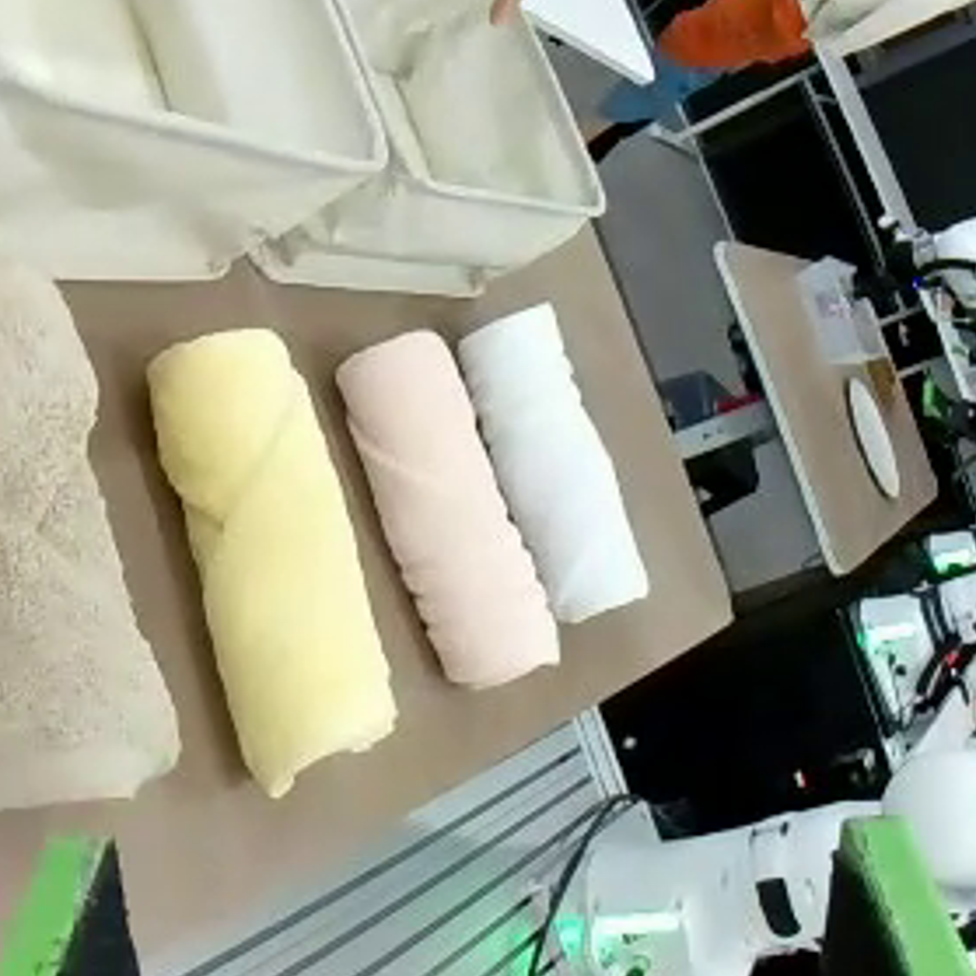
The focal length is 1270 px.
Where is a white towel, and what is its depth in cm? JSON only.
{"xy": [554, 470], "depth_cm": 86.9}
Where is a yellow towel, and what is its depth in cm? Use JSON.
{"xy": [236, 425], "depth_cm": 58.7}
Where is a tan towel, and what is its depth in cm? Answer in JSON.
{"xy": [40, 680], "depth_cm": 42.3}
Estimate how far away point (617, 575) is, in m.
0.880
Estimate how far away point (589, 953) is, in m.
1.015
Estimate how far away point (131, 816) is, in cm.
53.0
